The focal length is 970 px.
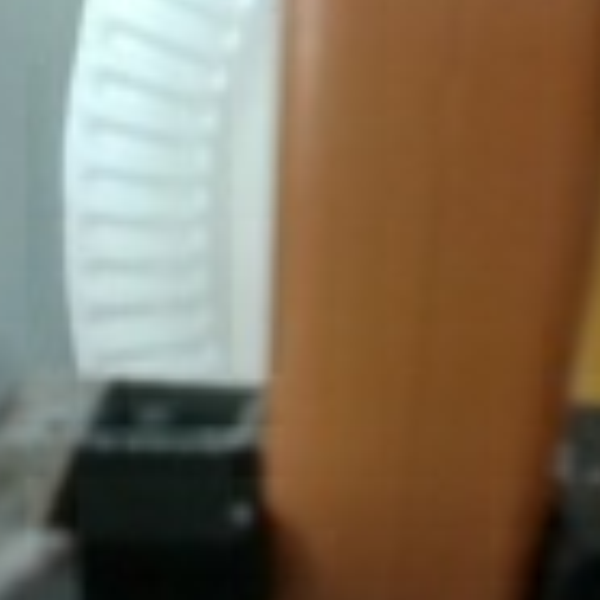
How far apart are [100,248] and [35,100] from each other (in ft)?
0.162

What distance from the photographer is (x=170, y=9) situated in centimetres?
17.7

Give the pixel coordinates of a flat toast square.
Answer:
(441, 280)

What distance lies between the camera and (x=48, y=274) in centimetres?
22.8

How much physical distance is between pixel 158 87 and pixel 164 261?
32 mm

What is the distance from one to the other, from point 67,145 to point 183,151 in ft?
0.079

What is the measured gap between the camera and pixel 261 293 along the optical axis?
0.607 ft

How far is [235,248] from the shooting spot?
0.607ft

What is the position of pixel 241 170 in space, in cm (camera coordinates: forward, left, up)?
(18.2, 1.1, 2.4)

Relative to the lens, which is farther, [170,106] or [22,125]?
[22,125]

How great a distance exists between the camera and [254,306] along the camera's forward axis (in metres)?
0.186

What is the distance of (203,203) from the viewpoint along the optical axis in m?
0.185

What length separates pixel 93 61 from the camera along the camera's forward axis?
185 millimetres

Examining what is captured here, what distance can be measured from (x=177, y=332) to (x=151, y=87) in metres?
0.046

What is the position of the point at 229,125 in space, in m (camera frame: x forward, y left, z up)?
(0.181, 0.013, 0.032)

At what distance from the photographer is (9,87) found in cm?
22.4
